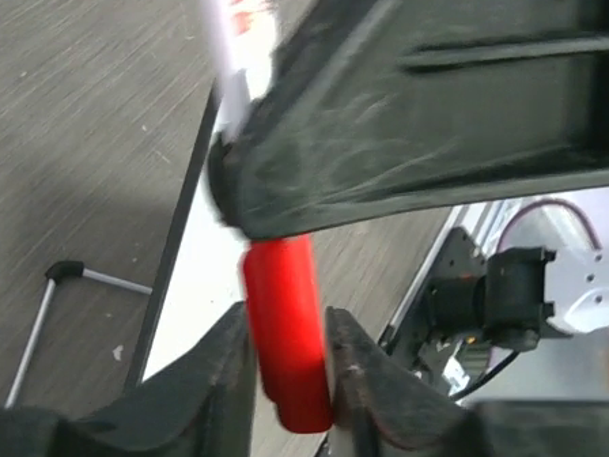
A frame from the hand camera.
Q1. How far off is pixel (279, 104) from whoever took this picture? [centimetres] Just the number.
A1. 9.0

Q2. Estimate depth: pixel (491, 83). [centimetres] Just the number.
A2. 10.3

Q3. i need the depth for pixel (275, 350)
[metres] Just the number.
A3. 0.107

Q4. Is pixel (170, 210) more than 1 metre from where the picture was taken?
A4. no

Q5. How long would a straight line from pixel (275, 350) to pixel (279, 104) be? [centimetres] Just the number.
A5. 4.5

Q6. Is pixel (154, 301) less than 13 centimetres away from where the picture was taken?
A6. no

